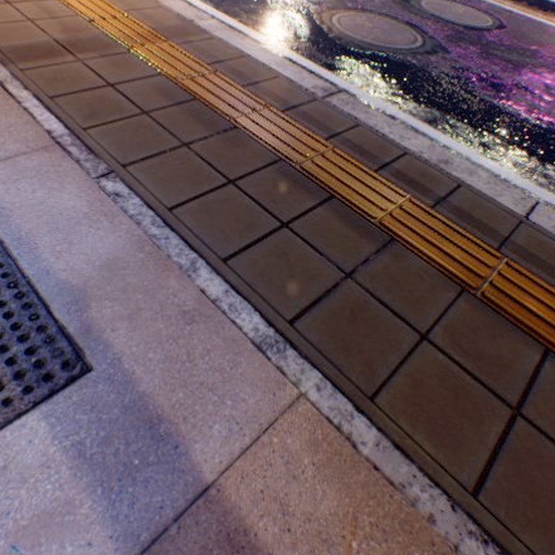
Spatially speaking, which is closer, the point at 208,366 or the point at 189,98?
the point at 208,366

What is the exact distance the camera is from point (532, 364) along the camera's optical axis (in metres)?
1.43

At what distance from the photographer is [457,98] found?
131 inches

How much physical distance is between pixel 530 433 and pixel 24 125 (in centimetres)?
235

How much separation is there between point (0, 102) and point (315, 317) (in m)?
1.86

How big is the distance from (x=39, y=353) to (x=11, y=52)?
2.04 meters

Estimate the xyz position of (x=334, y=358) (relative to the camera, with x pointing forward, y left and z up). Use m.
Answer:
(1.33, -0.18, -0.25)

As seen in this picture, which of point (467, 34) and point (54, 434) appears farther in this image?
point (467, 34)

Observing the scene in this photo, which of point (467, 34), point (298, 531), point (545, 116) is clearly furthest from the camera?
point (467, 34)

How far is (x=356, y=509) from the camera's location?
1076 mm

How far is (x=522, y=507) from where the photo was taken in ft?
3.72

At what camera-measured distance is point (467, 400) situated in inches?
51.3

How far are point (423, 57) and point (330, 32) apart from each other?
3.30 ft

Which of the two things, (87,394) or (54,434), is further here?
(87,394)

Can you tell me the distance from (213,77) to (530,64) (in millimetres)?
3986

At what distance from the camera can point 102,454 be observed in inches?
41.9

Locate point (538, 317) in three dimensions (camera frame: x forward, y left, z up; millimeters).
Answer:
(1566, -1011, -149)

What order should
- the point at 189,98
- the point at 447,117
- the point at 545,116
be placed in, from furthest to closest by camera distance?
1. the point at 545,116
2. the point at 447,117
3. the point at 189,98

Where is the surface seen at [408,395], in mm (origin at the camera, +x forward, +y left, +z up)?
(1284, -405, -357)

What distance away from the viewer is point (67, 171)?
1.68 metres

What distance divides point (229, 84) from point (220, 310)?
166 centimetres

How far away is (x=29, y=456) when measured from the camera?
3.41 feet

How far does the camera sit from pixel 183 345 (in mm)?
1275
